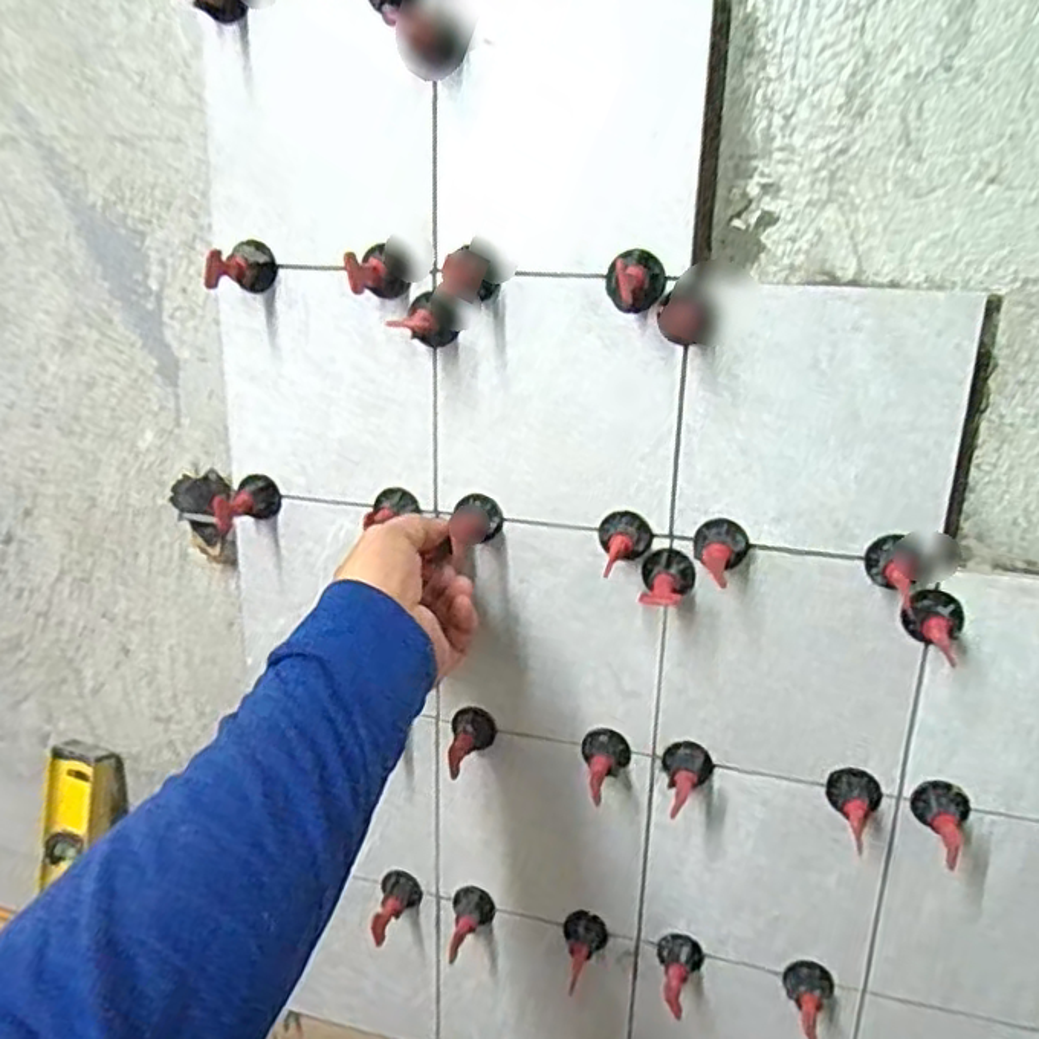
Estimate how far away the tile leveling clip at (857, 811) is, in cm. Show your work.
Opposite edges: (825, 783), (863, 846)
Physical size ≈ 4.4 cm
Apparent size = √((863 - 825)² + (846 - 783)²) = 74 px
Focal length ≈ 860 px
Distance from the camera = focal length × physical size / apparent size = 860 × 4.4 / 74 = 51.1 cm
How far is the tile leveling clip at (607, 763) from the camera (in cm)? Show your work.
Opposite edges: (585, 734), (600, 804)
Physical size ≈ 4.5 cm
Apparent size = √((600 - 585)² + (804 - 734)²) = 72 px
Distance from the camera = focal length × physical size / apparent size = 860 × 4.5 / 72 = 53.8 cm
